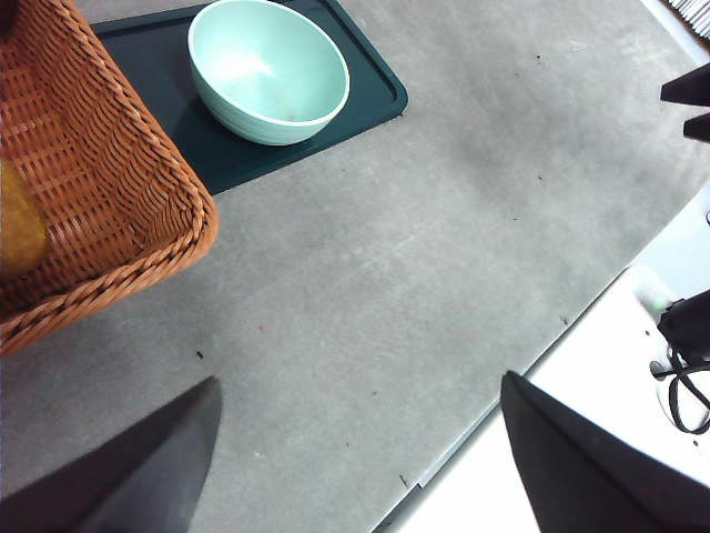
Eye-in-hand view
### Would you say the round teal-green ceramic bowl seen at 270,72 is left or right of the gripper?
left

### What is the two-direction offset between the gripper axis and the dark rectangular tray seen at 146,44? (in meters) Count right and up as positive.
(-0.174, 0.096)

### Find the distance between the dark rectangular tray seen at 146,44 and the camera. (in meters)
0.405

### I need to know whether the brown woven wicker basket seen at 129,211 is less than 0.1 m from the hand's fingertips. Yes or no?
no

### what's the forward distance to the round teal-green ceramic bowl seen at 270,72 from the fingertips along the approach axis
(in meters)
0.359

